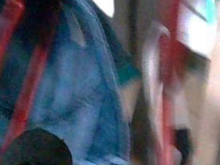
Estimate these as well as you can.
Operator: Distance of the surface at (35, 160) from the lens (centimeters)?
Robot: Roughly 8.4 centimeters.
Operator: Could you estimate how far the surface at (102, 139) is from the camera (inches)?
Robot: Depth: 8.5 inches.
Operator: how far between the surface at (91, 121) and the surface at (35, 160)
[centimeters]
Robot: ~14.1 centimeters
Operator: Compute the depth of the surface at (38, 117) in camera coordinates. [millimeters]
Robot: 262 millimeters or so.
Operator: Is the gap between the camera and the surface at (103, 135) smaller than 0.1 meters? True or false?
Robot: False
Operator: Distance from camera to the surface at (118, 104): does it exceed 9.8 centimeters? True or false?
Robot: True
